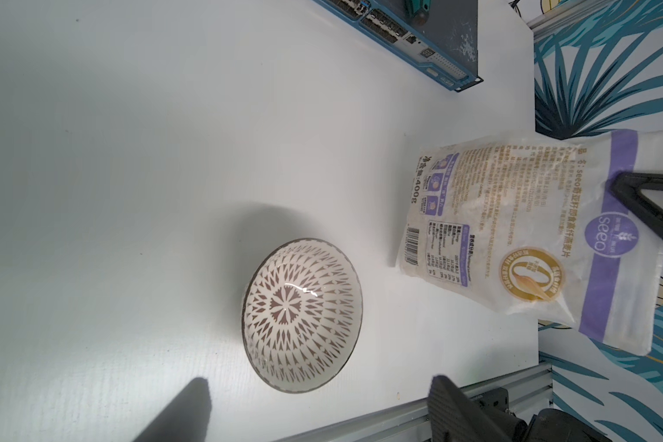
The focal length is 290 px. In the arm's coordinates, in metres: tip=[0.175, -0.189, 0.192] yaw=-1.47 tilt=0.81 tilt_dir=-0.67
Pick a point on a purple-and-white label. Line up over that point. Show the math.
Purple-and-white label: at (613, 229)
Going straight down, the gripper lands at: (187, 302)
Gap right in the image ~ 0.238 m
Gap up in the image ~ 0.053 m
Image right, in the arm's axes = (cos(yaw), sin(yaw)) = (cos(-1.47), sin(-1.47)) = (0.101, -0.995)
Image up, in the arm's axes = (-sin(yaw), cos(yaw)) = (0.995, 0.101)
Move = gap right * image right + gap up * image up = 0.238 * (0.101, -0.995) + 0.053 * (0.995, 0.101) = (0.077, -0.231) m
Goal = tip + move = (0.175, -0.189) + (0.077, -0.231) = (0.252, -0.420) m
Length of the move = sqrt(0.077**2 + (-0.231)**2) = 0.243 m
Lined up before the move (within 0.02 m)? 0.243 >= 0.02, so no
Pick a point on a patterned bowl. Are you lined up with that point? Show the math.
Patterned bowl: at (303, 300)
Going straight down, the gripper lands at: (187, 302)
Gap right in the image ~ 0.100 m
Gap up in the image ~ -0.007 m
Image right, in the arm's axes = (cos(yaw), sin(yaw)) = (cos(-1.47), sin(-1.47)) = (0.101, -0.995)
Image up, in the arm's axes = (-sin(yaw), cos(yaw)) = (0.995, 0.101)
Move = gap right * image right + gap up * image up = 0.100 * (0.101, -0.995) + (-0.007) * (0.995, 0.101) = (0.003, -0.100) m
Goal = tip + move = (0.175, -0.189) + (0.003, -0.100) = (0.178, -0.289) m
Length of the move = sqrt(0.003**2 + (-0.100)**2) = 0.100 m
Lined up (within 0.02 m)? 0.100 >= 0.02, so no
